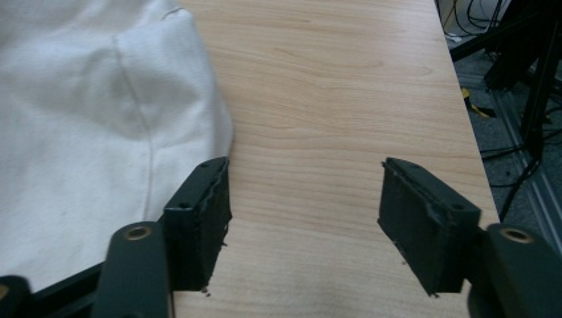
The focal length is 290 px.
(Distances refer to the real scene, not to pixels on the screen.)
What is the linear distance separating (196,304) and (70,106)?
0.383ft

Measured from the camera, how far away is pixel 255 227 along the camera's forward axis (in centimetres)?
16.1

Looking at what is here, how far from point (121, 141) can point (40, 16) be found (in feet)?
0.268

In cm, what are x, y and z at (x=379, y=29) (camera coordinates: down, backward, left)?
(-13.2, -29.3, -10.1)

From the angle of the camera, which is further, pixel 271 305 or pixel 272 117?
pixel 272 117

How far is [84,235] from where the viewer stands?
4.82 inches

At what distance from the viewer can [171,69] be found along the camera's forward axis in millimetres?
147

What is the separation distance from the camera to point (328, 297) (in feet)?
0.457

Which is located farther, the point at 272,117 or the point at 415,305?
the point at 272,117

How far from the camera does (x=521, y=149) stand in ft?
3.187

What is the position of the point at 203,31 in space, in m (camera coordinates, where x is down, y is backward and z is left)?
(-0.127, -0.285, 0.076)

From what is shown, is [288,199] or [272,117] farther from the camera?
[272,117]

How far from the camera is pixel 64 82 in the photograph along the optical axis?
141mm

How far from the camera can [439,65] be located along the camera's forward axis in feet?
0.844

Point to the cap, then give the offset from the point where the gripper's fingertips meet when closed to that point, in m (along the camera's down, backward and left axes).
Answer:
(85, 133), offset (-0.020, -0.035, 0.109)

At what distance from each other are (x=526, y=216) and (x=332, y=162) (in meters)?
0.969

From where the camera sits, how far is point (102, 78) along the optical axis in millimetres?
140

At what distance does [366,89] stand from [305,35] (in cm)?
9.3
